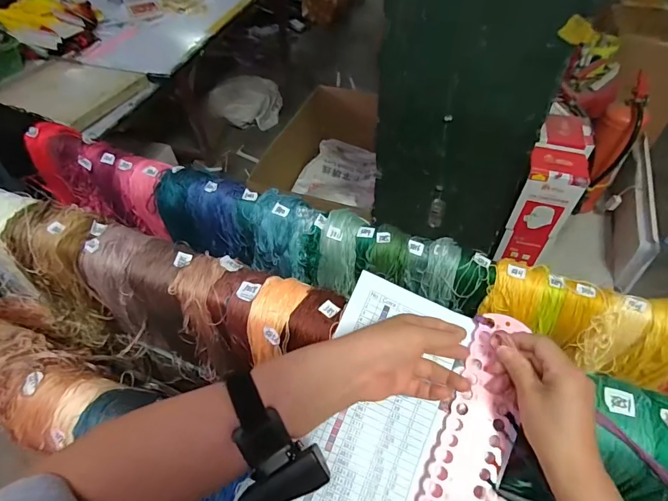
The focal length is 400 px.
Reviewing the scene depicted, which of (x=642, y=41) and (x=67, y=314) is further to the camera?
(x=642, y=41)

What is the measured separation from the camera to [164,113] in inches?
66.74

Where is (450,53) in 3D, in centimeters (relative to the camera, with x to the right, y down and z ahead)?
(25.2, -42.6, 85.3)

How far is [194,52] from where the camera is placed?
1748 millimetres

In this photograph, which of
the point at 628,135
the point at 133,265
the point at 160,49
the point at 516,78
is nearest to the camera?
the point at 133,265

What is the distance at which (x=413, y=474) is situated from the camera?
0.400m

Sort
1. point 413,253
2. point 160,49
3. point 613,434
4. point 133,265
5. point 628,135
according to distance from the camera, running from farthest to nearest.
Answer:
1. point 160,49
2. point 628,135
3. point 413,253
4. point 133,265
5. point 613,434

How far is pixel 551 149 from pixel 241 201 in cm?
86.0

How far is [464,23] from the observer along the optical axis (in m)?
0.807

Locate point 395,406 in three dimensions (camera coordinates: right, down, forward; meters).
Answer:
(0.065, 0.165, 0.418)

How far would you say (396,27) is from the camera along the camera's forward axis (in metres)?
0.840

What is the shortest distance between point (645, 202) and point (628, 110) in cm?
29.3

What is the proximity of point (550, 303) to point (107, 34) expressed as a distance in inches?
84.24

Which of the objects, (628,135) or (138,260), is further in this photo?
(628,135)

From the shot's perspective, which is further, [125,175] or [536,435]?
[125,175]

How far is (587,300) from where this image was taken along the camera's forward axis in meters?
0.558

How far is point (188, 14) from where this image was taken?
2.069m

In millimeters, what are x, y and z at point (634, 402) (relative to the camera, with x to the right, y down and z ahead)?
(299, 151, 388)

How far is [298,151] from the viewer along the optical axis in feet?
5.579

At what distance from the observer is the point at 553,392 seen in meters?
0.335

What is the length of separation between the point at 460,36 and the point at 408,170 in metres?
0.366

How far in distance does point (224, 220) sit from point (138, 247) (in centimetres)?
18.2

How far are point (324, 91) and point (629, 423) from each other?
170.5cm
